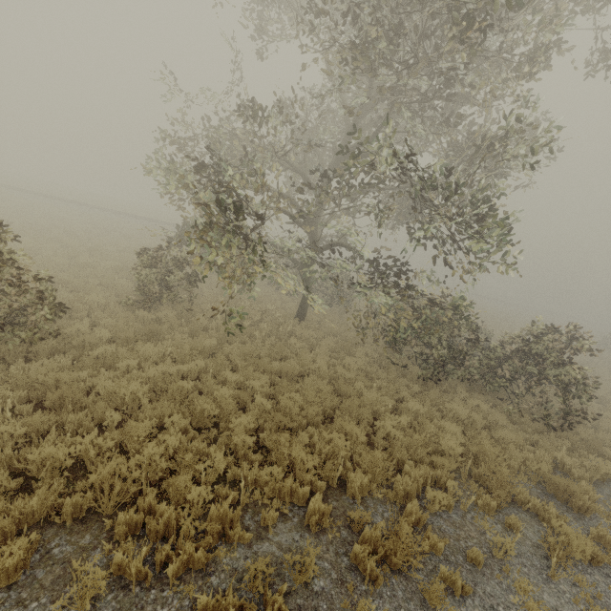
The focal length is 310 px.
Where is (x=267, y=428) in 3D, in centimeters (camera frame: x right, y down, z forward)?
(-84, 274, 682)

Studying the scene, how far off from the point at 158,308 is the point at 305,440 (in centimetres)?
841

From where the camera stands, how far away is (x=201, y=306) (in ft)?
41.6

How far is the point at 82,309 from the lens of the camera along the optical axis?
995 centimetres

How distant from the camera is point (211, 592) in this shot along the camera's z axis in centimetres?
353

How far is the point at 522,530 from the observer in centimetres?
607

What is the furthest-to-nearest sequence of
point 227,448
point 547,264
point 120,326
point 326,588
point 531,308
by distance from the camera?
point 547,264 → point 531,308 → point 120,326 → point 227,448 → point 326,588

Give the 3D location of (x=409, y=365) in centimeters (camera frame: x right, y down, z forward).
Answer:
(404, 233, 1191)

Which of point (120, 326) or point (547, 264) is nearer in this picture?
point (120, 326)

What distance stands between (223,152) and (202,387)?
7.50 m

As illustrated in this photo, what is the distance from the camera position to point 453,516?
5973mm

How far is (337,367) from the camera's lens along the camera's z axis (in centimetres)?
1027

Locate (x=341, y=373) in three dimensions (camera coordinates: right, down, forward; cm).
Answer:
(119, 227, 1017)

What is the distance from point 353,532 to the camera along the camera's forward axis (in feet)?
16.7

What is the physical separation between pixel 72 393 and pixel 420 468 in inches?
296

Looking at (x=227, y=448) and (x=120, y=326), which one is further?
(x=120, y=326)

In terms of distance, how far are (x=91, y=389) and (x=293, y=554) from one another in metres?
5.64

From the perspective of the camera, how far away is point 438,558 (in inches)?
198

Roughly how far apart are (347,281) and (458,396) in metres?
9.55

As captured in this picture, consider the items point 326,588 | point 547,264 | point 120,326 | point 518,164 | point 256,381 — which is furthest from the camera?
point 547,264

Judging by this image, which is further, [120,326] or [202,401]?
[120,326]
